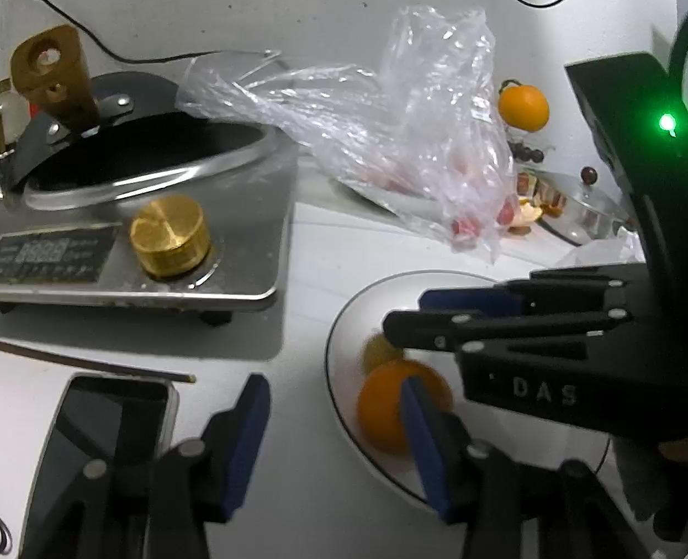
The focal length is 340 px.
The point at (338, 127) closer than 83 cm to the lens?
Yes.
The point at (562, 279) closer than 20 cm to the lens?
Yes.
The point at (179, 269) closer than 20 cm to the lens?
Yes.
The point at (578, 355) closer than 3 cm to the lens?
No.
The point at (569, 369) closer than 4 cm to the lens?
No.
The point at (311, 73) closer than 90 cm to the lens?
Yes.
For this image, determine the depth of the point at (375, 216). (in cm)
38.3
